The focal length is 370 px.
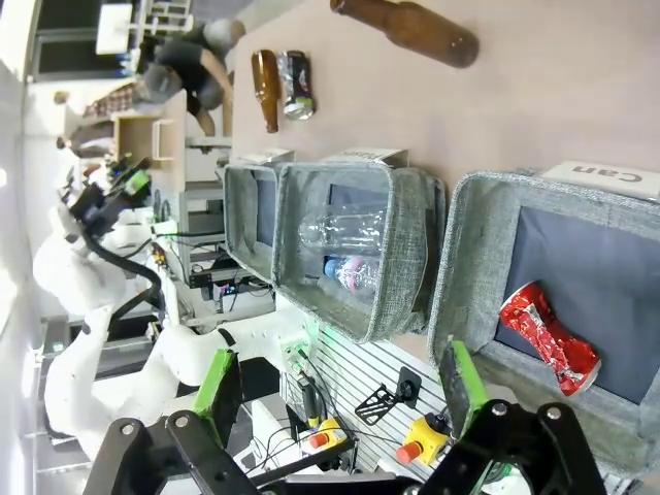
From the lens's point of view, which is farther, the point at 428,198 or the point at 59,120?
the point at 59,120

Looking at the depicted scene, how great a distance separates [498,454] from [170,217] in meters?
2.537

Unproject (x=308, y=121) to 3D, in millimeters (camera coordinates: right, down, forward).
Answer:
(-42, -257, 689)

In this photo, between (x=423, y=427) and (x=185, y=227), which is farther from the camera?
(x=185, y=227)

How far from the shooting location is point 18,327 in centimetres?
322.1

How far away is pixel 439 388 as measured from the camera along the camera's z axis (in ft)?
2.215

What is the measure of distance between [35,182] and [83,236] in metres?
5.169

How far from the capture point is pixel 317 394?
3.393 ft

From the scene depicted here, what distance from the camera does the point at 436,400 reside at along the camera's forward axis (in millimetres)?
681

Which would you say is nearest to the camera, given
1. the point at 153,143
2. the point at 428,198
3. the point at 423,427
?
the point at 428,198

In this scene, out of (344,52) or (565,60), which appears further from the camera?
(344,52)

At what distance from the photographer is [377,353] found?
0.818 meters

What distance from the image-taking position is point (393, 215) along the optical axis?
16.01 inches

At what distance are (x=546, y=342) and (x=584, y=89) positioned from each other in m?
0.257

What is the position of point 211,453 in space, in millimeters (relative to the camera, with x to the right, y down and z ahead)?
(-32, 53, 87)

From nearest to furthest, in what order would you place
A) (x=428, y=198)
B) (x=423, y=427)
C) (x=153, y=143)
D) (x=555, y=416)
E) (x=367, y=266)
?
(x=555, y=416)
(x=428, y=198)
(x=367, y=266)
(x=423, y=427)
(x=153, y=143)

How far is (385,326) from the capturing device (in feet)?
1.451

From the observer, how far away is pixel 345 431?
0.938 metres

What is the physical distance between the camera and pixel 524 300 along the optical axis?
0.333 m

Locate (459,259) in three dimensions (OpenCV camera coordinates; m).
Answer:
(0.138, 0.005, 0.384)

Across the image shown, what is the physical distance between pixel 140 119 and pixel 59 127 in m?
3.281

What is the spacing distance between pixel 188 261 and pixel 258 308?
0.810 metres

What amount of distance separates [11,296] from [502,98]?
4649mm
